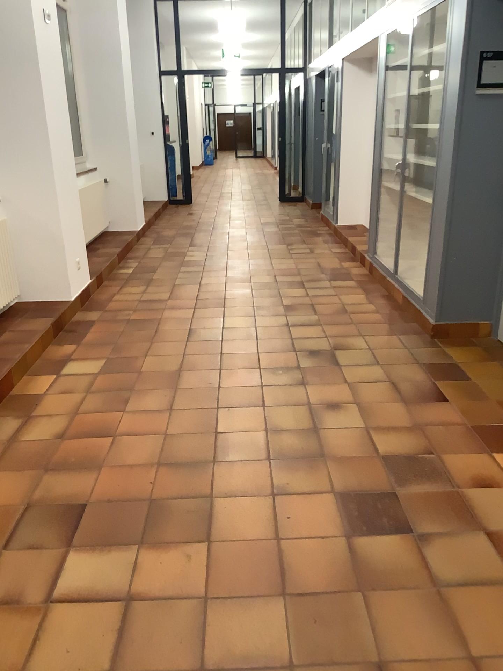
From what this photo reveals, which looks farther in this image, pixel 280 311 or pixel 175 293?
pixel 175 293

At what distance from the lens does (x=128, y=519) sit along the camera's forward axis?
213 centimetres

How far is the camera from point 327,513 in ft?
7.00

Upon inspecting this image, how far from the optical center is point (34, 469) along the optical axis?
246 centimetres

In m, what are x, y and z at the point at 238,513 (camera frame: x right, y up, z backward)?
(-0.05, -0.72, -2.15)

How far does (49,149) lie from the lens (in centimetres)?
414

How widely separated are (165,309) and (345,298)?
4.91 ft

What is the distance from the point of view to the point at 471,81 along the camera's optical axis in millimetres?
3354

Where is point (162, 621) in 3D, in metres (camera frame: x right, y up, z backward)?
(-0.27, -0.89, -1.69)

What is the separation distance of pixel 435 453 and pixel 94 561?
4.93 feet

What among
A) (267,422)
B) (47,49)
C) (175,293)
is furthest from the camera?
(175,293)

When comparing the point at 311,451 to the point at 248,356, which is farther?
the point at 248,356

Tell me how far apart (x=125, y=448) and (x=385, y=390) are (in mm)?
1434

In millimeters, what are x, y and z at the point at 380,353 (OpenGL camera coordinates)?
(829, -165, -3574)

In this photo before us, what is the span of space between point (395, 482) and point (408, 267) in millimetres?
2492

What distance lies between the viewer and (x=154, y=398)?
3088mm

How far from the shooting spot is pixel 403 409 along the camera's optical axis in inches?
114

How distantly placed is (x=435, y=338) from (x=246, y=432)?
5.63ft

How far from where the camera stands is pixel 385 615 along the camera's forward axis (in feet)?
5.53

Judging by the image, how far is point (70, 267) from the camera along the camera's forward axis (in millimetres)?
4488

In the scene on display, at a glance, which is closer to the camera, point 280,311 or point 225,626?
point 225,626

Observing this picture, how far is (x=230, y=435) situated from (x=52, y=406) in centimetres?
102

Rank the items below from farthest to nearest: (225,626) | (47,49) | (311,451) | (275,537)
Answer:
(47,49) → (311,451) → (275,537) → (225,626)
